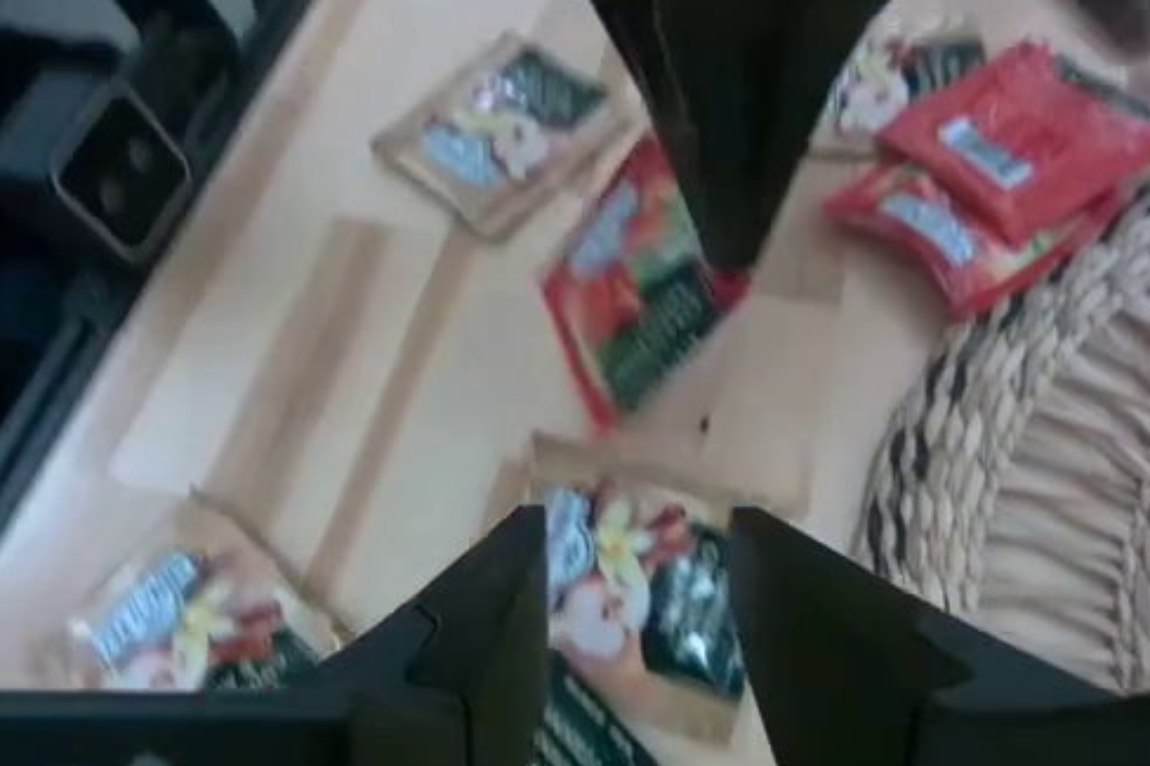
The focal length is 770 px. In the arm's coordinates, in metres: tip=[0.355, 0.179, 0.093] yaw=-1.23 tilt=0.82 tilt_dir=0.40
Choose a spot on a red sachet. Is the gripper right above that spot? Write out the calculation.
Red sachet: pixel (1030, 135)
Spot straight below the gripper: (632, 644)
Gap right in the picture ~ 0.136 m
Gap up in the picture ~ 0.157 m
Picture right, in the arm's axes = (cos(yaw), sin(yaw)) = (cos(-1.23), sin(-1.23)) = (0.334, -0.942)
Picture up, in the arm's axes = (-sin(yaw), cos(yaw)) = (0.942, 0.334)
Move = gap right * picture right + gap up * picture up = 0.136 * (0.334, -0.942) + 0.157 * (0.942, 0.334) = (0.193, -0.076) m
Goal = tip + move = (0.355, 0.179) + (0.193, -0.076) = (0.548, 0.103) m
Distance to move = sqrt(0.193**2 + (-0.076)**2) = 0.207 m
Lined up (within 0.02 m)? 0.207 >= 0.02, so no
